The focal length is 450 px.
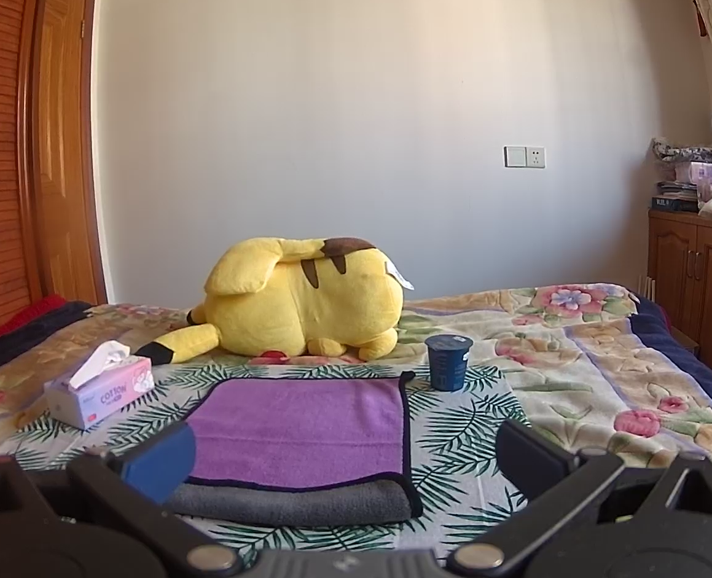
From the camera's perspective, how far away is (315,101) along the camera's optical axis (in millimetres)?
1736

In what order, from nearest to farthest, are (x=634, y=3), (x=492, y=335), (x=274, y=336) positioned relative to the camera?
1. (x=274, y=336)
2. (x=492, y=335)
3. (x=634, y=3)

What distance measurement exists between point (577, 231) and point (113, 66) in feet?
7.316

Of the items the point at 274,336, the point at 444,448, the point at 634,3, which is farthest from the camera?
the point at 634,3

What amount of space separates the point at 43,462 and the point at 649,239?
6.942 ft

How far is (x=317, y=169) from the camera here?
1797 millimetres

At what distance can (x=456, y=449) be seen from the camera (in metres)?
0.464

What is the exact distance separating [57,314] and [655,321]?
1.438 meters

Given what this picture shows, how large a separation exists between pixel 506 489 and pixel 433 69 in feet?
5.489

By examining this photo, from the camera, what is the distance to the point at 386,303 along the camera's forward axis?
81.8 centimetres

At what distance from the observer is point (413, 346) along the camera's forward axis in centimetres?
85.5

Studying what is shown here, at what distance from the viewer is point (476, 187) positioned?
5.721 ft

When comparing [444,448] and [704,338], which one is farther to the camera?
[704,338]

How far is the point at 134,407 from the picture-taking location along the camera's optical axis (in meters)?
0.582

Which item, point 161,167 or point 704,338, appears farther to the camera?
point 161,167

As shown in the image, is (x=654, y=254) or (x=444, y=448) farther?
(x=654, y=254)

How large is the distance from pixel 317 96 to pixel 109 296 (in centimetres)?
134.2

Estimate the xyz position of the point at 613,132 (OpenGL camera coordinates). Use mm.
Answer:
(1078, 672, -1614)

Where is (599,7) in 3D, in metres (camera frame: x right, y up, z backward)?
(1.063, 1.247, -1.496)

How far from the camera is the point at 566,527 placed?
0.061 m

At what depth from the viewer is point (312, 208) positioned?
1834mm

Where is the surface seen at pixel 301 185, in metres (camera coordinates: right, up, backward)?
(-0.221, 0.423, -1.820)

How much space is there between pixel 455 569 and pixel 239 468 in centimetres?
43.3
